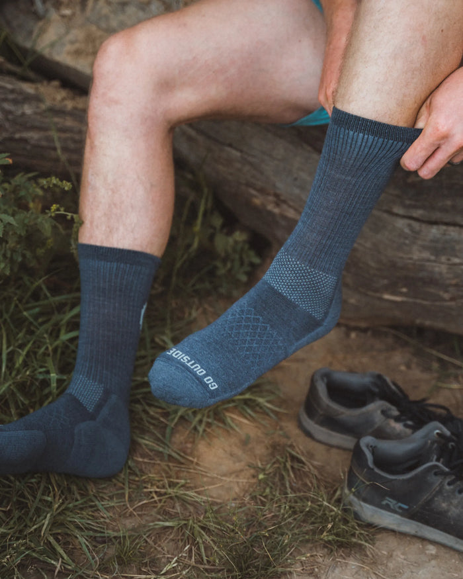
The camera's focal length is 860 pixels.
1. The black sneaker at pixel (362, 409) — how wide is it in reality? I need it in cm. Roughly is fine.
Looks like 11 cm.
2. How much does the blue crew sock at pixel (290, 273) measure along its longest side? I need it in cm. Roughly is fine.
Maybe 39 cm.
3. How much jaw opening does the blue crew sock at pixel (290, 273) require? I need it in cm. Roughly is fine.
It measures about 9 cm.
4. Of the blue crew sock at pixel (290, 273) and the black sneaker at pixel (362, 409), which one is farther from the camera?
The black sneaker is deeper.
